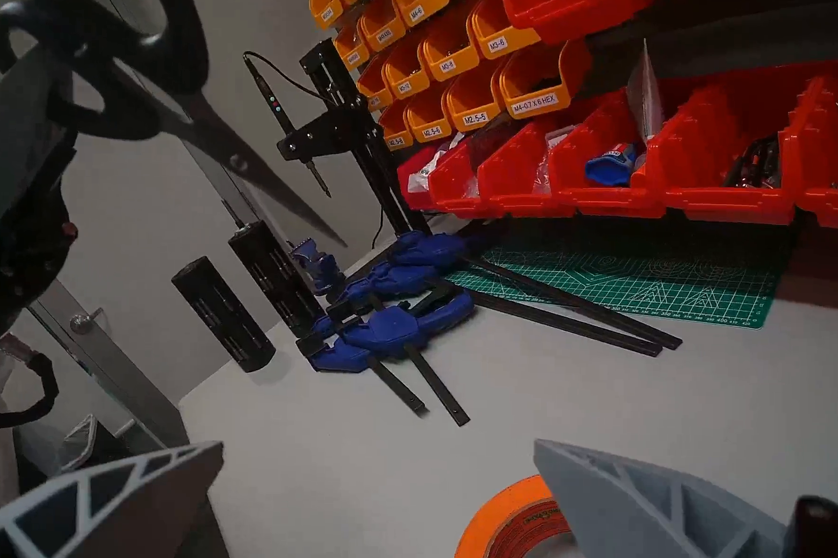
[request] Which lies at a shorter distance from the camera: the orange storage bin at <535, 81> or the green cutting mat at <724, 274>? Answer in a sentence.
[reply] The closer one is the green cutting mat.
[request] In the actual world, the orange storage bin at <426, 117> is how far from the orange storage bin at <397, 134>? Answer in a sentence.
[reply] It's about 6.7cm.
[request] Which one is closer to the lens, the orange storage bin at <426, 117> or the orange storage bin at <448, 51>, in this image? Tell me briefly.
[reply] The orange storage bin at <448, 51>, it seems.
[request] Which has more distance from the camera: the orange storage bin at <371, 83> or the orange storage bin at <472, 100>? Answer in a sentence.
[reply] The orange storage bin at <371, 83> is farther.
